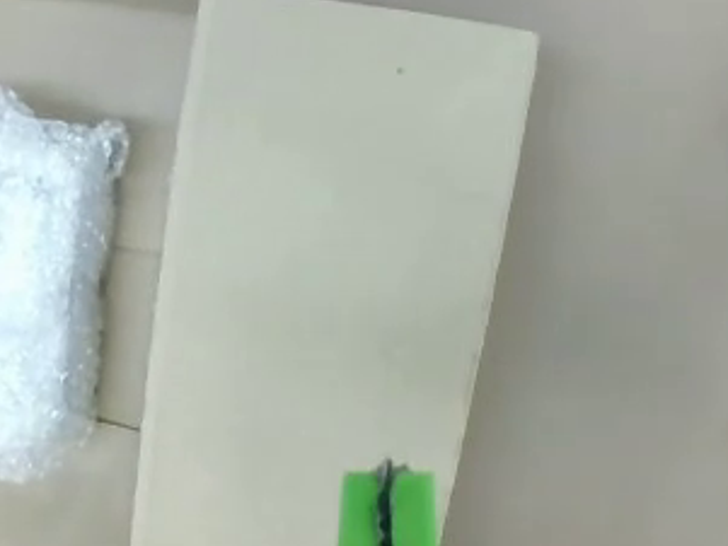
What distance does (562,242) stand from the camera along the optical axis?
0.420 m

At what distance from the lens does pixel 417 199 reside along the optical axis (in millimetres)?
313

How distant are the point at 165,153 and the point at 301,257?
0.455 feet

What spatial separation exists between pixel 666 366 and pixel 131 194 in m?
0.288

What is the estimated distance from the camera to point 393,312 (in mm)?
320

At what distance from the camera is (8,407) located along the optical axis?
0.375 meters

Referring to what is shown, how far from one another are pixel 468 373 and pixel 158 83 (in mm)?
219

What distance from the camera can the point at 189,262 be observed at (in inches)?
12.93

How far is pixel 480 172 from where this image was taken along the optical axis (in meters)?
0.310

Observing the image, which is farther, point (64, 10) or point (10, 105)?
point (64, 10)

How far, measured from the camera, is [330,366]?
326mm

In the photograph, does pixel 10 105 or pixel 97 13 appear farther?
pixel 97 13

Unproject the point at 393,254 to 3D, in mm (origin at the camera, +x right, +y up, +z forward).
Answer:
(11, 7, 317)

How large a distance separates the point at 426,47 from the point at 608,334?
0.192 metres

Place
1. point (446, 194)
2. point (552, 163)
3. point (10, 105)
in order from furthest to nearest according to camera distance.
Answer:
point (552, 163) → point (10, 105) → point (446, 194)

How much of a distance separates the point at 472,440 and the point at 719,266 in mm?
155

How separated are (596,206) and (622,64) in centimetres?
7.2

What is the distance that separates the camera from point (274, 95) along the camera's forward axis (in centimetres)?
31.6

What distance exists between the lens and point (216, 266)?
0.327 metres

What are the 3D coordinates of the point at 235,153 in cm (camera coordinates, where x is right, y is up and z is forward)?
(-4.8, 4.5, 32.0)

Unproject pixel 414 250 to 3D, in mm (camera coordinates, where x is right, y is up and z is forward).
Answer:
(19, 8, 316)

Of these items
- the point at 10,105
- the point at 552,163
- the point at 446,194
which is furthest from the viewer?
the point at 552,163
